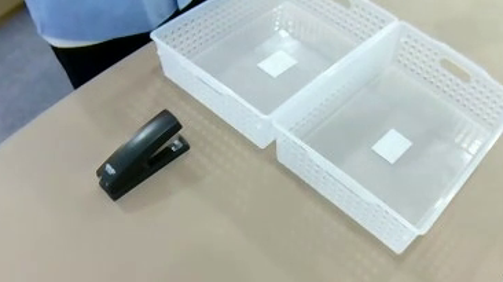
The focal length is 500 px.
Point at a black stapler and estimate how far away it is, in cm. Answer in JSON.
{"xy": [154, 146], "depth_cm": 56.7}
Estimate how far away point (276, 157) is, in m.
0.625
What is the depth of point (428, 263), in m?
0.562
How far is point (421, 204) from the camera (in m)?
0.601
